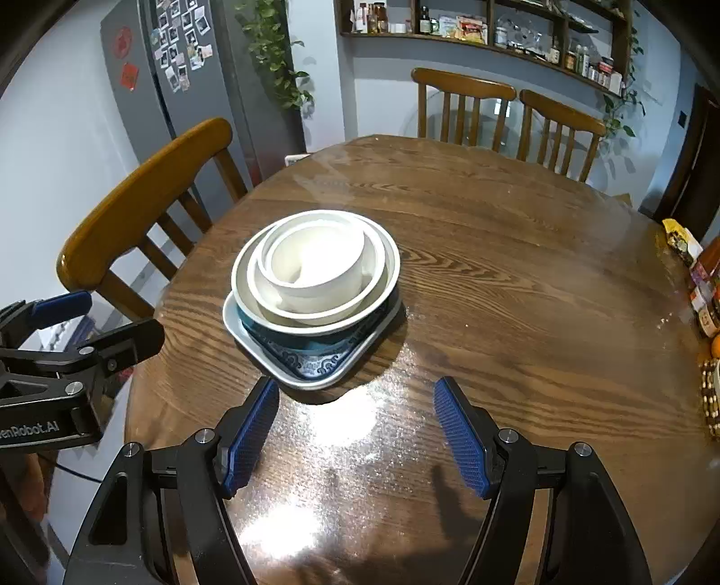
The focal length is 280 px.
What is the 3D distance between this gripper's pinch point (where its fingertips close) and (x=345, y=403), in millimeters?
101

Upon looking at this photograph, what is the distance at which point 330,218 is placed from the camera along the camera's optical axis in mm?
233

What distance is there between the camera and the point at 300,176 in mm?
455

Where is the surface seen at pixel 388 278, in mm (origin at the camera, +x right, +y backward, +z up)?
(24, -208, 22)

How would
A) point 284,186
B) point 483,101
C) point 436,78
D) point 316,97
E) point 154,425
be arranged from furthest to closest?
point 316,97, point 483,101, point 436,78, point 284,186, point 154,425

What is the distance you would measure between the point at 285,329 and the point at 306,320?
17 millimetres

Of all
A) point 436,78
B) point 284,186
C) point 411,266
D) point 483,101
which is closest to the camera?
point 411,266

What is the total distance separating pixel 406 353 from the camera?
0.245 metres

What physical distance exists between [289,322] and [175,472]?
14.1cm

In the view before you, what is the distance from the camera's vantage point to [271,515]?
165 millimetres

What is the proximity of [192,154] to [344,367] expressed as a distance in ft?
1.573

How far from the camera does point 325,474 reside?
7.32 inches

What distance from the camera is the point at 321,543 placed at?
0.497 ft

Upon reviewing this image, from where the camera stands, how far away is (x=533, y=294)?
275 millimetres

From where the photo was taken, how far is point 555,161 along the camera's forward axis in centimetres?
89.1

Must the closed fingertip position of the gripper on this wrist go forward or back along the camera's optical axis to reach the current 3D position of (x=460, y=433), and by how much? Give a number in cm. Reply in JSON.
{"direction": "back", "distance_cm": 4.3}

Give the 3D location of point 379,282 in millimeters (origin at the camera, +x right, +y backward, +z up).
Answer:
(17, -205, 19)

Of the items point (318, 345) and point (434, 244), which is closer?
point (318, 345)

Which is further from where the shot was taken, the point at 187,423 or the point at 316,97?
the point at 316,97

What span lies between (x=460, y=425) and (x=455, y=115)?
1.288 metres

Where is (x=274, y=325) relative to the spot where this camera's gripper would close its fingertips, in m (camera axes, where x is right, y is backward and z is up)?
(-0.058, -0.054, 0.025)

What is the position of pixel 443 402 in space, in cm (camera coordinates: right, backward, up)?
(3.6, -10.6, -3.9)

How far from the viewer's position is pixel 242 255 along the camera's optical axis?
229 millimetres

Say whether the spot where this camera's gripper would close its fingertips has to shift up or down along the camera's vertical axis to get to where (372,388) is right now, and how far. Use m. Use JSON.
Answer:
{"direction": "down", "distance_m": 0.031}

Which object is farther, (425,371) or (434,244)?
(434,244)

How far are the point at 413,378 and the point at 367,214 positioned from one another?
23.9cm

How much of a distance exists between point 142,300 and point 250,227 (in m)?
0.197
